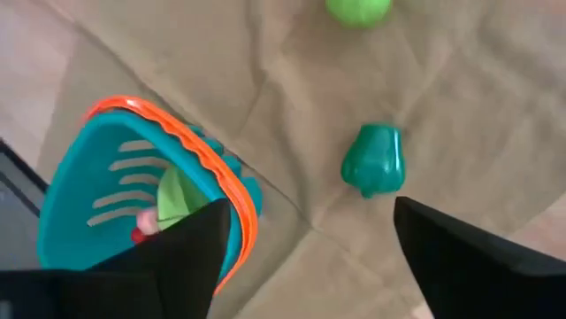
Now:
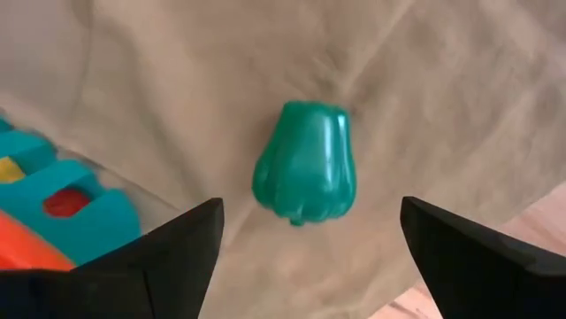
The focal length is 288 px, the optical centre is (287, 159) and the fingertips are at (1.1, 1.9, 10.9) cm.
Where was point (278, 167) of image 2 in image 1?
[356, 158]
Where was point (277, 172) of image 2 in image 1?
[355, 163]
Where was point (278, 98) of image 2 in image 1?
[359, 123]
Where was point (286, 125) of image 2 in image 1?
[363, 135]
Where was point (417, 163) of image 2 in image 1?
[451, 167]
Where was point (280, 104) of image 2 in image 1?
[359, 125]
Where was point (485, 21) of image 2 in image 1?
[488, 79]
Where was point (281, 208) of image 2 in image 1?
[357, 183]
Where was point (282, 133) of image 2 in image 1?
[360, 139]
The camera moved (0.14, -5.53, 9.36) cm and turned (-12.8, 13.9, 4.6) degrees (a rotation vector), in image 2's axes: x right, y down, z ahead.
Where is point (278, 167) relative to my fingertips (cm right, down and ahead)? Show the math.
Match in image 1: (356, 158)
Lens distortion: small
Without the rotation = (356, 158) rotated by (12.8, -13.9, -4.6) degrees = (283, 90)
Parallax in y = 90 − 167 = -77 px
Pixels from centre = 90 − 159 = -69 px
Depth = (focal length × move down − pixels from centre × move ahead) ÷ parallax = (288 × (-5.53) − (-69) × 9.36) ÷ (-77) = (-1592.64 − (-645.84)) ÷ (-77) = -946.8 ÷ (-77) = 12.3 cm
Right of the camera = (x − centre x) × depth ÷ focal length = (278 − 287) × 12.3 ÷ 288 = -0.4 cm
Down from the camera = (y − centre y) × depth ÷ focal length = (167 − 159) × 12.3 ÷ 288 = 0.3 cm
Offset = (right, down, depth) − fingertips = (-0.4, 0.3, 12.3) − (1.1, 1.9, 10.9) = (-1.5, -1.6, 1.4) cm
Between the fingers? no
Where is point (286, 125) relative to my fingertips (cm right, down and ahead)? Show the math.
Match in image 1: (363, 135)
Lens distortion: small
Without the rotation = (363, 135) rotated by (12.8, -13.9, -4.6) degrees = (288, 66)
Parallax in y = 66 − 125 = -59 px
Pixels from centre = 66 − 159 = -93 px
Depth = (focal length × move down − pixels from centre × move ahead) ÷ parallax = (288 × (-5.53) − (-93) × 9.36) ÷ (-59) = (-1592.64 − (-870.48)) ÷ (-59) = -722.16 ÷ (-59) = 12.2 cm
Right of the camera = (x − centre x) × depth ÷ focal length = (286 − 287) × 12.2 ÷ 288 = 0.0 cm
Down from the camera = (y − centre y) × depth ÷ focal length = (125 − 159) × 12.2 ÷ 288 = -1.4 cm
Offset = (right, down, depth) − fingertips = (0.0, -1.4, 12.2) − (1.1, 1.9, 10.9) = (-1.1, -3.3, 1.3) cm
Between the fingers? no
